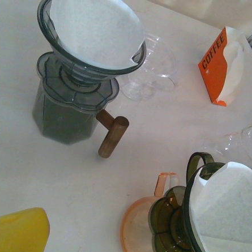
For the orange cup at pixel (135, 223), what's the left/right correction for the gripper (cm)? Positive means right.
-3.1
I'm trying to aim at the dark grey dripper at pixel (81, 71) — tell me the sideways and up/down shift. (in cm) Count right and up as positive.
(-7.1, +3.7)
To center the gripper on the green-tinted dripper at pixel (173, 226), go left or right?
right
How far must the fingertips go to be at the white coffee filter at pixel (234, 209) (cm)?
11.6
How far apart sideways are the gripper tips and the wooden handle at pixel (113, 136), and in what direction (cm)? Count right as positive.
-5.8
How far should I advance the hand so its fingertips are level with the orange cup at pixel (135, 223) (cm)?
16.5
